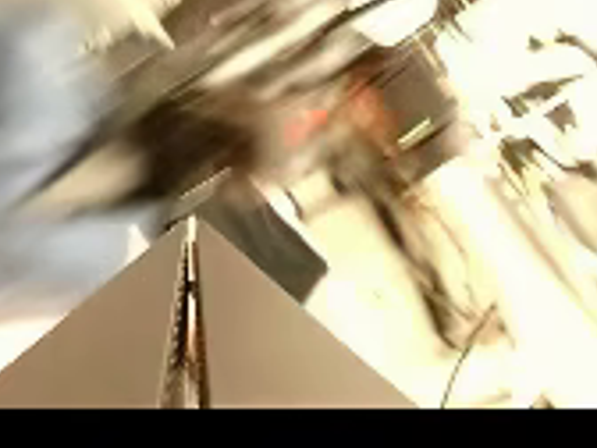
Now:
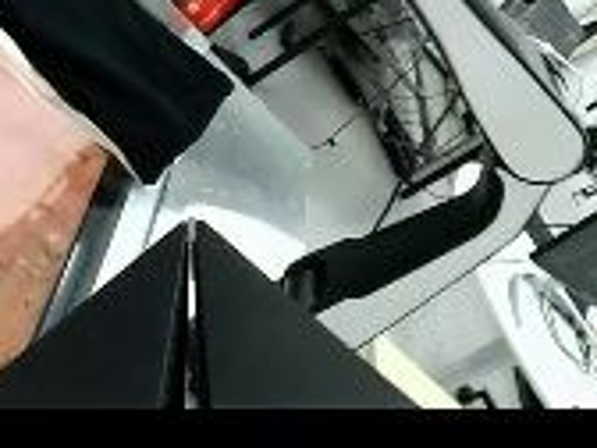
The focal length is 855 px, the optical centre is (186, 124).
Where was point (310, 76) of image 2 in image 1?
[357, 217]
